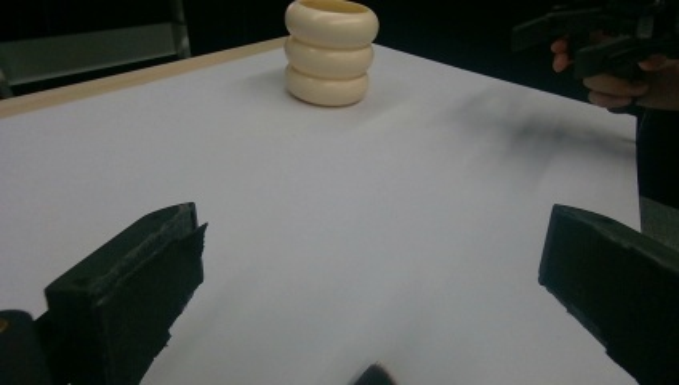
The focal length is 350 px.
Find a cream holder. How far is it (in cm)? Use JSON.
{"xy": [333, 26], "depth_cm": 34.2}
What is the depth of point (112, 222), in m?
0.23
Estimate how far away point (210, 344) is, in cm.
16.8
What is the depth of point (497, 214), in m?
0.28
